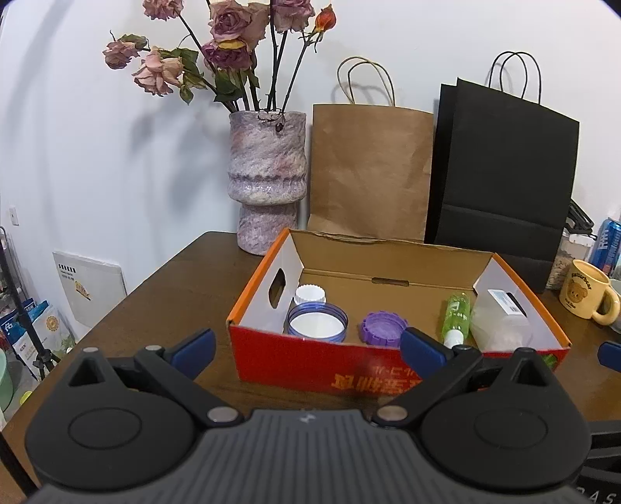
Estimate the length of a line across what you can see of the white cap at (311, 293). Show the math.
Real size ≈ 3.8 cm
Edge pixels: (295, 295), (325, 292)
Size in pixels = √((325 - 295)² + (295 - 292)²) = 30 px
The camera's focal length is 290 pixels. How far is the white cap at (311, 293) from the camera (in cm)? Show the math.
Depth = focal length · real size / size in pixels = 290 · 3.8 / 30 = 36.7 cm
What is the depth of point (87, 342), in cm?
25.9
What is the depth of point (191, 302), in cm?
35.5
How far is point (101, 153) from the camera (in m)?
0.58
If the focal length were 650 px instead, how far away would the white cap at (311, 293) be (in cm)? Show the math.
Depth = focal length · real size / size in pixels = 650 · 3.8 / 30 = 82.3 cm
